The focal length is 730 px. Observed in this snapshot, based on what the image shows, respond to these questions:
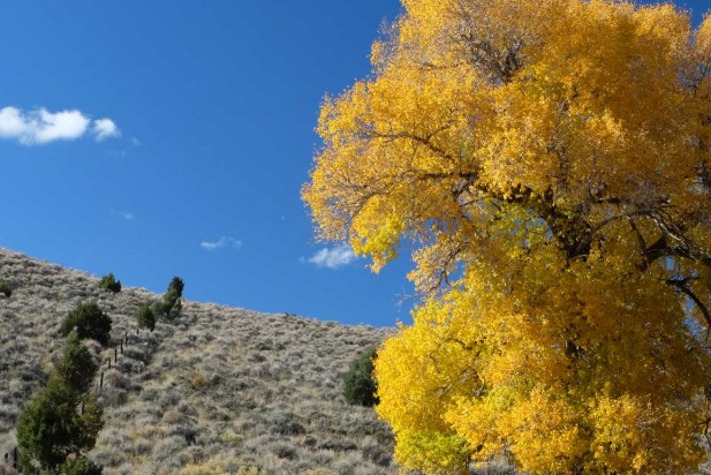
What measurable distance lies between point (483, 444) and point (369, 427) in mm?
15885

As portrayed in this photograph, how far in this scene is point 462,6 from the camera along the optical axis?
13.8 m

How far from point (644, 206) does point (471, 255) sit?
9.89ft

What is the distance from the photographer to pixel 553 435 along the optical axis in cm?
1200

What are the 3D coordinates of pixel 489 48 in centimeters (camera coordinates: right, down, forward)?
(245, -344, 1400)

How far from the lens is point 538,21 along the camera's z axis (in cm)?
1349

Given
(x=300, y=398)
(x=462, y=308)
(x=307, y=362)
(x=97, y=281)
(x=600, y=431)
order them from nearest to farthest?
(x=600, y=431) → (x=462, y=308) → (x=300, y=398) → (x=307, y=362) → (x=97, y=281)

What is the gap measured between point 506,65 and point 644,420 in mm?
6764

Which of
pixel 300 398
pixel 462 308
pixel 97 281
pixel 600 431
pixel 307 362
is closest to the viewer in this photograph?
pixel 600 431

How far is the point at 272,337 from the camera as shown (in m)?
47.4

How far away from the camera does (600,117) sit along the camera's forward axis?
1213cm

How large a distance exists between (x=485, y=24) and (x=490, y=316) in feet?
17.4

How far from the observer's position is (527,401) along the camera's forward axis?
41.3 feet

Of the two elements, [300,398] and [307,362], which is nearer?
[300,398]

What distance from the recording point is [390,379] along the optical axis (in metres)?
14.8

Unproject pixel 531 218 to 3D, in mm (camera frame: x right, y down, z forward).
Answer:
(3400, -345, 14443)

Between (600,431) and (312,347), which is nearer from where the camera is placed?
(600,431)

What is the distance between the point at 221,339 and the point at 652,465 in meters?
34.9

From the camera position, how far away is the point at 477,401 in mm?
13502

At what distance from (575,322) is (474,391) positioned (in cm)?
257

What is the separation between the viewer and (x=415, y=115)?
13.0 metres

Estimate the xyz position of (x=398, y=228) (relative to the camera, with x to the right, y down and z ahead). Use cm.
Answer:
(78, -14, 1367)
